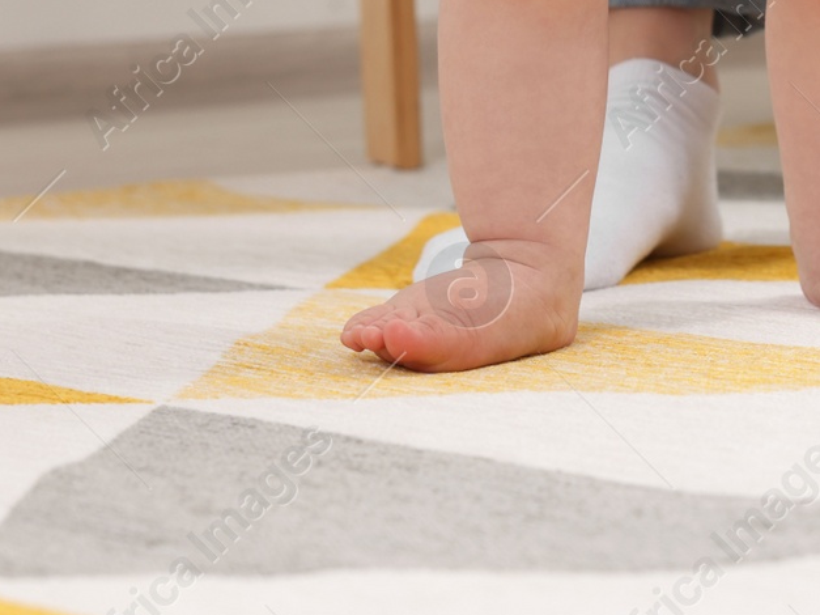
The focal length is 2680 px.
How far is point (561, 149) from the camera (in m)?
1.047
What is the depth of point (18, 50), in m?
1.918
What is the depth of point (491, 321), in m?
1.022
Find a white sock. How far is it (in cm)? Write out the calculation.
Location: (637, 177)
Edges: (413, 279), (721, 105)
Size in pixels = sqrt((721 - 413)**2 + (279 - 105)**2) = 354 px
Physical size ~ 16.5 cm
Depth = focal length * physical size / size in pixels = 2680 * 16.5 / 354 = 124.9 cm
